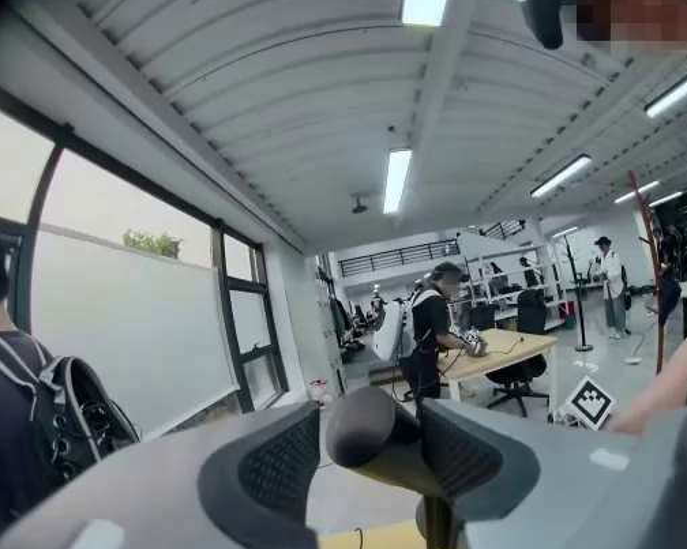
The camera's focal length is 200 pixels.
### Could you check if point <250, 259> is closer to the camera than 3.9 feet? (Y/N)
N.

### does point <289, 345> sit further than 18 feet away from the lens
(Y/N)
N.

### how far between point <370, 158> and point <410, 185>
It's about 3.1 feet.

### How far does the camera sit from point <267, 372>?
Estimated at 8.5 feet.

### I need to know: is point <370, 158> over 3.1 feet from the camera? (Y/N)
Y.

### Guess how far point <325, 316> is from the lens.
9.9 feet.

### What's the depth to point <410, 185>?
9.2 feet, roughly.

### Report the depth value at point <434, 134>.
6.0 feet from the camera.

